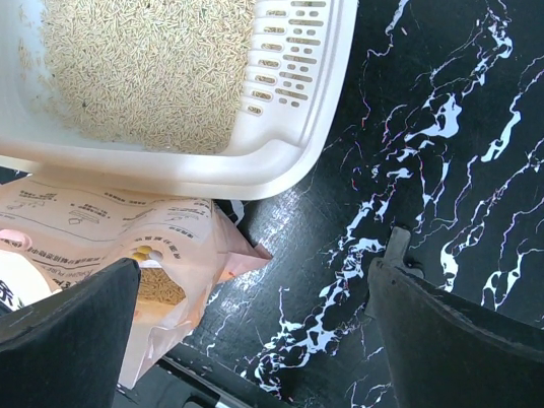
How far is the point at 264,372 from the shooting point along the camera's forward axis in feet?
1.467

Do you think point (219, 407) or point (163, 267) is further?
point (219, 407)

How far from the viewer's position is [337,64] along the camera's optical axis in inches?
11.85

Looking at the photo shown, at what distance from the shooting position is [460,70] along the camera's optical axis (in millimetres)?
371

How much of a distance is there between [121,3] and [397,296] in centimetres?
38.3

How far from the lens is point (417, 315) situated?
10.5 cm

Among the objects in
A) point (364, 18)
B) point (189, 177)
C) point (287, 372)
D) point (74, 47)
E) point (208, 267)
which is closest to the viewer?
point (208, 267)

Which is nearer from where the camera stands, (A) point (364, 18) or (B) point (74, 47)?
(A) point (364, 18)

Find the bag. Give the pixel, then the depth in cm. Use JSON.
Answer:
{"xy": [84, 224], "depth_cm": 28.2}

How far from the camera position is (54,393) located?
0.084 metres

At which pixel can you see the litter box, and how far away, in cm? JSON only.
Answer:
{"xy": [322, 82], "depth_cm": 30.1}

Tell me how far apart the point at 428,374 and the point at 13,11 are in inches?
19.52

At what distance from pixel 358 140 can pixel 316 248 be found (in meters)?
0.117

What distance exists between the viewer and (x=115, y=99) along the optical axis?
40.3cm

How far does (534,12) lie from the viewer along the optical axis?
1.171 ft

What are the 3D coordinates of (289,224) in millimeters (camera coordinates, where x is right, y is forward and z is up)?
(18, 414, -22)

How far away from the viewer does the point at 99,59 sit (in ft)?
1.291

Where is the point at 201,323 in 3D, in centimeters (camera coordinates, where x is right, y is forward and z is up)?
(-8.1, 44.7, -13.6)

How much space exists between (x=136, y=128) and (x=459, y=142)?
31.9 centimetres
